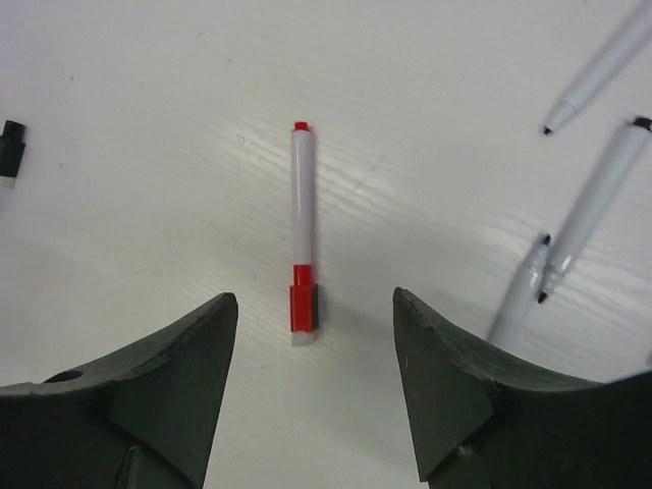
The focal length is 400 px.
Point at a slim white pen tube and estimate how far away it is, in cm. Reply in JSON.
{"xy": [630, 140], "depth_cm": 17.1}
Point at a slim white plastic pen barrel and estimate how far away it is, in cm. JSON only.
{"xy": [505, 333], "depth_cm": 18.8}
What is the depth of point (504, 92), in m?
0.18
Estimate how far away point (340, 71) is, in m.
0.20
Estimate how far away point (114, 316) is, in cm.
24.0
